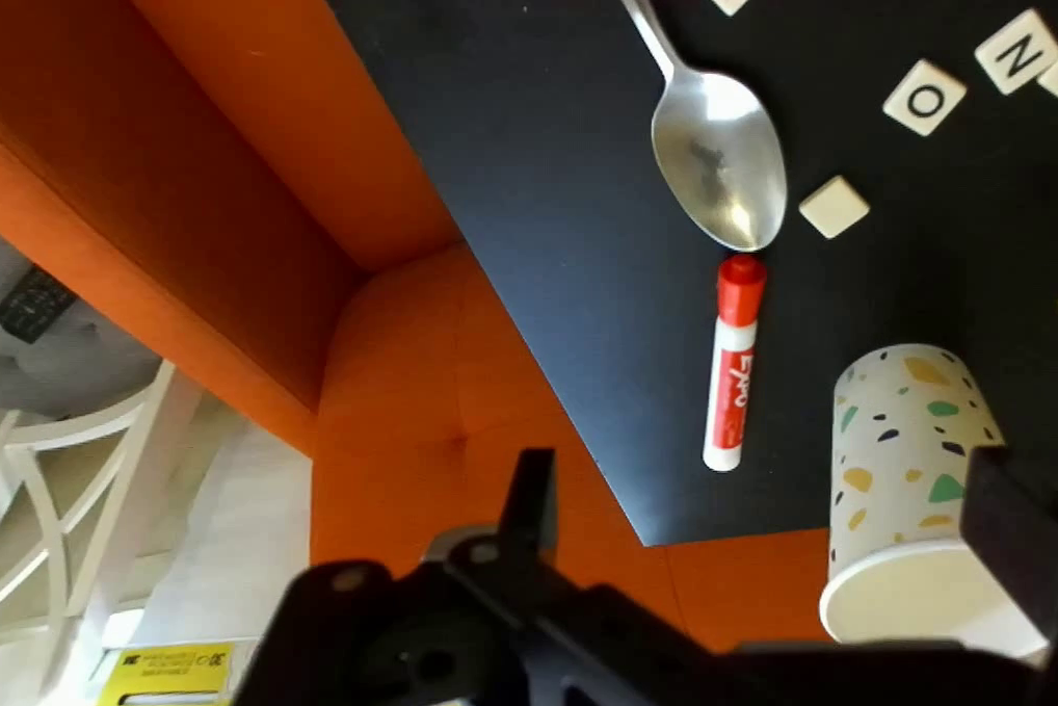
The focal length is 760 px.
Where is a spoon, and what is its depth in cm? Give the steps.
Position in the image: (721, 155)
Edges: (651, 133), (766, 110)
Span in pixels = √((766 - 651)² + (133 - 110)²) = 117 px
Real span ≈ 4.0 cm
Distance from the camera = focal length · real span / span in pixels = 760 · 4.0 / 117 = 26.0 cm
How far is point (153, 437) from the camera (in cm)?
93.3
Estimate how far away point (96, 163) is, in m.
0.644
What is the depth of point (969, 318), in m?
0.318
